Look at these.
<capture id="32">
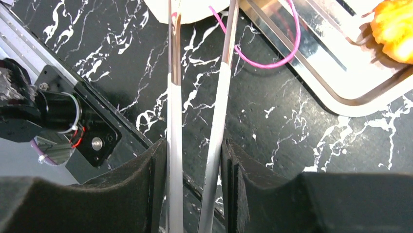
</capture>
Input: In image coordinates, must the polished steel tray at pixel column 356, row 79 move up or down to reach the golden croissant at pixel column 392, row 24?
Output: Up.
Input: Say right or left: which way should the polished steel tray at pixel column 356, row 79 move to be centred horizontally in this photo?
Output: Left.
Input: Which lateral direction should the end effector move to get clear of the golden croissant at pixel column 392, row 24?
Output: Left.
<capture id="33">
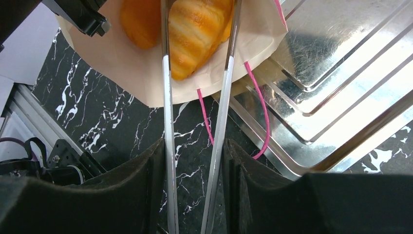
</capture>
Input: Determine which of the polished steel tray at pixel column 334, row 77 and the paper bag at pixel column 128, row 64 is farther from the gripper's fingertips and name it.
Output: The polished steel tray.
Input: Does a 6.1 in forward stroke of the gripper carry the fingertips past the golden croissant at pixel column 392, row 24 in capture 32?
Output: Yes.
